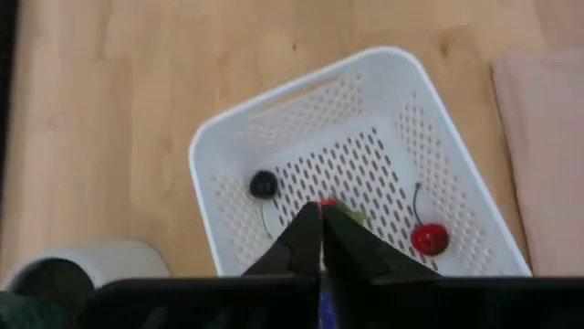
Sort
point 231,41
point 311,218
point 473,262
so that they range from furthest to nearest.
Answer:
point 231,41 → point 473,262 → point 311,218

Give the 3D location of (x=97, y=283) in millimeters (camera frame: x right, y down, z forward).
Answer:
(-134, 79, 199)

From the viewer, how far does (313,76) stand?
18.0 cm

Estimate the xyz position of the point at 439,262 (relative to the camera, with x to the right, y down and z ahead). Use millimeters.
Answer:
(107, 71, 217)

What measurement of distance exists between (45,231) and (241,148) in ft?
0.791

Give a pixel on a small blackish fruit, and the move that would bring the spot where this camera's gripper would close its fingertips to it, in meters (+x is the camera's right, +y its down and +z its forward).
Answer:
(263, 185), offset (-0.036, -0.003, 0.133)

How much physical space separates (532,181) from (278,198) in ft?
0.624

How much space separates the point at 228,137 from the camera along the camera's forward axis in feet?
0.682

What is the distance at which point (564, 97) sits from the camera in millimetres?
216

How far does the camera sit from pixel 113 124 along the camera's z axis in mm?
305

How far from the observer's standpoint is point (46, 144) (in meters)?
0.320

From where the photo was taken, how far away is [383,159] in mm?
238

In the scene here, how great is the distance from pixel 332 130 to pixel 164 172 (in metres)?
0.164

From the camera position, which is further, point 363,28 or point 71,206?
point 71,206

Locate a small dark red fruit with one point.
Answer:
(429, 238)

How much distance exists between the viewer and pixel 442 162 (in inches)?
7.21

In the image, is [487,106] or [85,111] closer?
[487,106]

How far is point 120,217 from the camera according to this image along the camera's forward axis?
286 millimetres

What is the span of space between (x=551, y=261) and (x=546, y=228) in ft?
0.073
